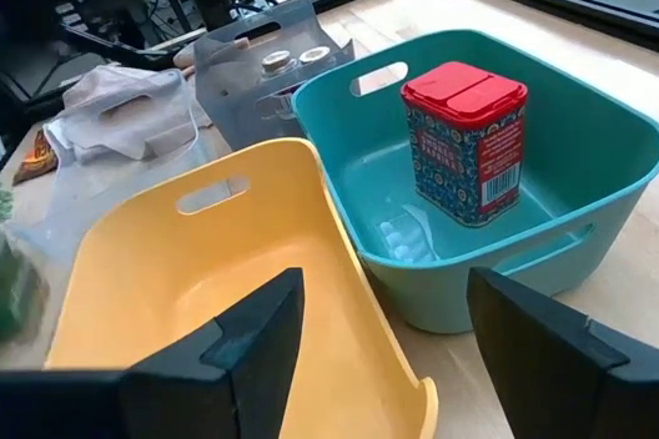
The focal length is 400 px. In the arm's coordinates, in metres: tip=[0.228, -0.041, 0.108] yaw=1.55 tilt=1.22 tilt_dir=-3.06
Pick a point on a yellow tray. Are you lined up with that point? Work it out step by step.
Yellow tray: at (169, 263)
Going straight down, the gripper lands: below the picture
Error right in the picture: about -0.169 m
Error up in the picture: about 0.124 m
Picture right, in the arm's axes = (cos(yaw), sin(yaw)) = (cos(1.55), sin(1.55)) = (0.021, 1.000)
Picture up, in the arm's axes = (-sin(yaw), cos(yaw)) = (-1.000, 0.021)
Move = error right * picture right + error up * picture up = -0.169 * (0.021, 1.000) + 0.124 * (-1.000, 0.021) = (-0.128, -0.166) m
Goal = tip + move = (0.228, -0.041) + (-0.128, -0.166) = (0.100, -0.207) m
Length of the move = sqrt((-0.128)^2 + (-0.166)^2) = 0.210 m
Lined up (within 0.02 m)? 0.210 >= 0.02, so no
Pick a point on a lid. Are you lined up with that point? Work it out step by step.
Lid: at (459, 91)
Going straight down, the gripper lands: below the picture
Error right in the picture: about 0.047 m
Error up in the picture: about 0.147 m
Picture right, in the arm's axes = (cos(yaw), sin(yaw)) = (cos(1.55), sin(1.55)) = (0.021, 1.000)
Picture up, in the arm's axes = (-sin(yaw), cos(yaw)) = (-1.000, 0.021)
Move = error right * picture right + error up * picture up = 0.047 * (0.021, 1.000) + 0.147 * (-1.000, 0.021) = (-0.146, 0.050) m
Goal = tip + move = (0.228, -0.041) + (-0.146, 0.050) = (0.082, 0.009) m
Length of the move = sqrt((-0.146)^2 + 0.050^2) = 0.154 m
Lined up (within 0.02 m)? 0.154 >= 0.02, so no
